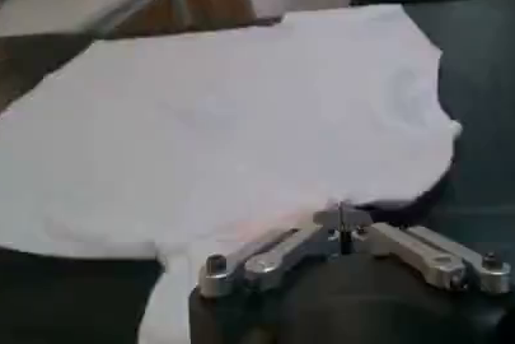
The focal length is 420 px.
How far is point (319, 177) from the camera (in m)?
0.379
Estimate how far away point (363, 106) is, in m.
0.466
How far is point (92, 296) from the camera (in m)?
0.313
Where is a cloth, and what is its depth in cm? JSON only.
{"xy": [192, 138], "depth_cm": 46.3}
